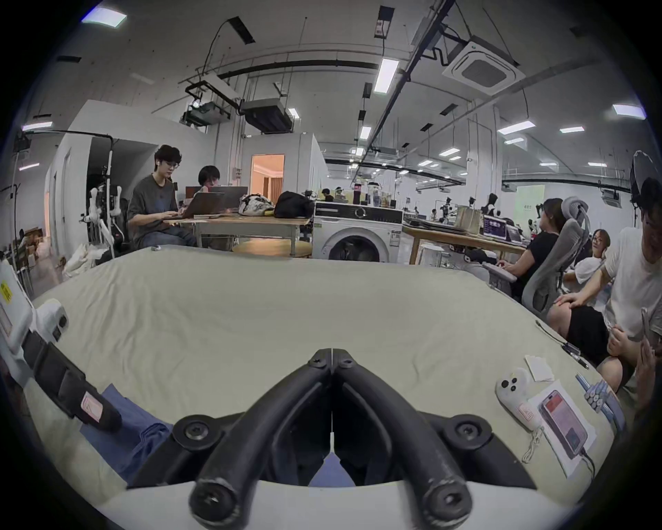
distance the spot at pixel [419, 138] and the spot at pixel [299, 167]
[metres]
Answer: Around 5.585 m, point to point.
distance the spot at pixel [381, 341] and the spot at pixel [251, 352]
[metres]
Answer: Around 0.259 m, point to point.
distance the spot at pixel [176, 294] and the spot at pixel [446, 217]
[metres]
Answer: Around 6.603 m, point to point.
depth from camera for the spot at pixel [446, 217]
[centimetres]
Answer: The camera is 538.8 cm from the spot at pixel [446, 217].
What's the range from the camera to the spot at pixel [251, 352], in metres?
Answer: 0.317 m from the camera.
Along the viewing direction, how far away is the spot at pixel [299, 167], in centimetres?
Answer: 555.9 cm.
